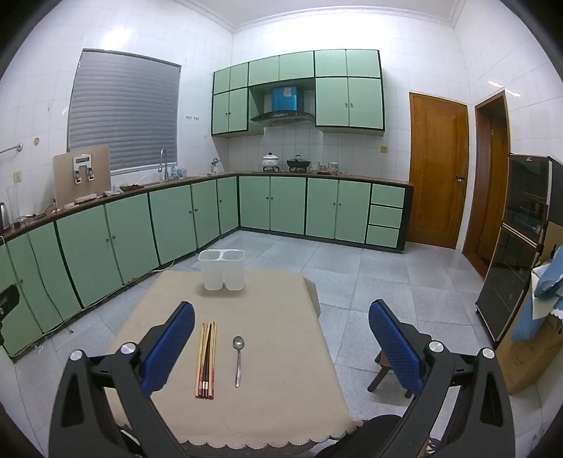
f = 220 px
<question>Let's figure out how wide the white two-compartment utensil holder @ 221,267 is.
A) 28.6 cm B) 7.2 cm C) 14.4 cm D) 56.8 cm</question>
<answer>C</answer>
<question>Of the two, the beige cloth @ 288,396 and the white two-compartment utensil holder @ 221,267, which is closest to the camera?
A) the white two-compartment utensil holder B) the beige cloth</question>
<answer>B</answer>
